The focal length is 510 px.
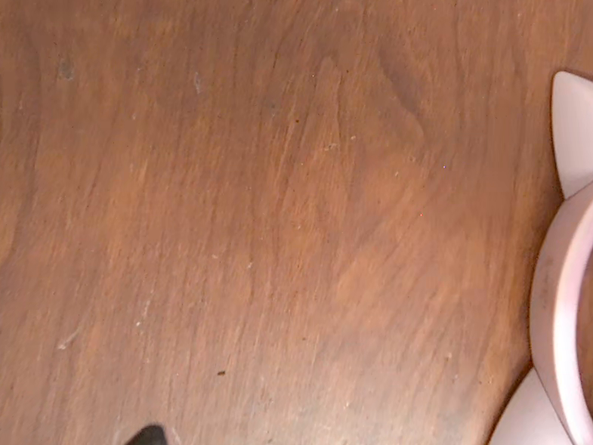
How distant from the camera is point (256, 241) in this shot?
205 millimetres

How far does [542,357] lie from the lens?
7.74 inches

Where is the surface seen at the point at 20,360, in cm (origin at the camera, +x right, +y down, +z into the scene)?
(-9.0, 4.2, 20.4)

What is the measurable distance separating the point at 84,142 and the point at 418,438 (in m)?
0.167

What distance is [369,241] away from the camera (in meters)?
0.207

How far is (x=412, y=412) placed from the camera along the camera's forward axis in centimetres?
21.5

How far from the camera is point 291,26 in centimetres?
19.8

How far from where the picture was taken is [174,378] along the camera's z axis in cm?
20.8

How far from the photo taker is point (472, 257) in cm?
21.1

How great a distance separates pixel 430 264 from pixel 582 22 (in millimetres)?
125

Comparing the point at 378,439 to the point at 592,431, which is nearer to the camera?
the point at 592,431

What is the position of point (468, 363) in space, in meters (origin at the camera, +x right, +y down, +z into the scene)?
(0.074, 0.056, 0.215)

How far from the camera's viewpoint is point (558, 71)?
0.673 feet

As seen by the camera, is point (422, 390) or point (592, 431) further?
point (422, 390)

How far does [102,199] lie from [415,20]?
13.4cm

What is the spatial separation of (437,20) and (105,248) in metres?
0.151

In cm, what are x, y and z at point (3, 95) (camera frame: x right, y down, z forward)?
(-9.7, -4.2, 19.6)

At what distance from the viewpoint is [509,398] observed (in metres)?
0.218

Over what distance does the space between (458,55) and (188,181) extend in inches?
4.65

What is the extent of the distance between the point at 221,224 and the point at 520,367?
0.139 meters
